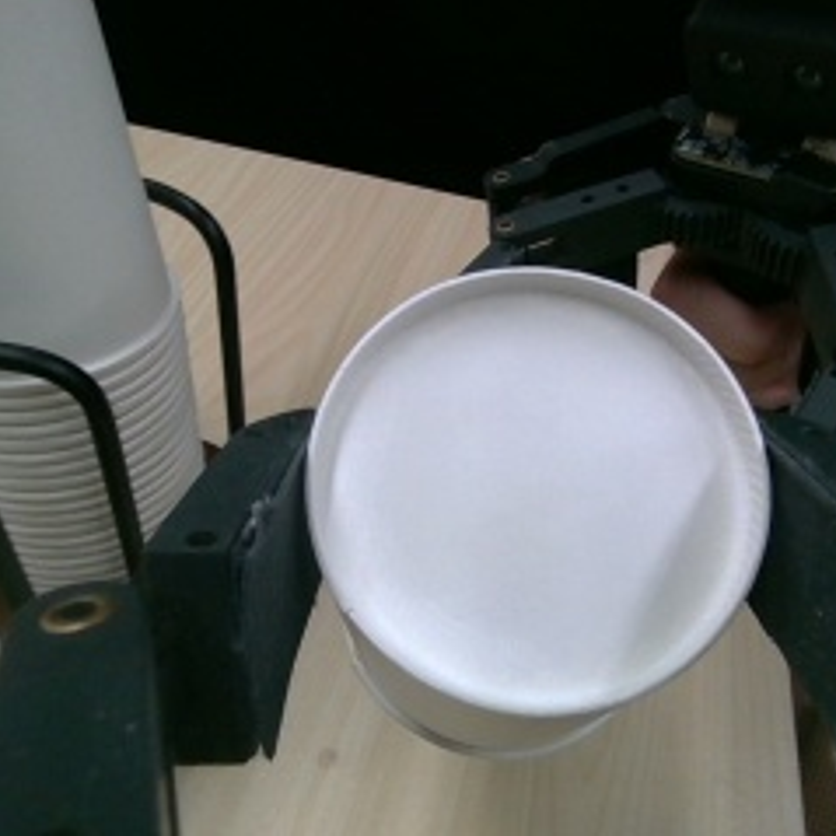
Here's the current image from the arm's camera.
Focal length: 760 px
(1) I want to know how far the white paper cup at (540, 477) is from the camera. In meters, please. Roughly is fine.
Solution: 0.09 meters.
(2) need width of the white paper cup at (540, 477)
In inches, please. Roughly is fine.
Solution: 2 inches.
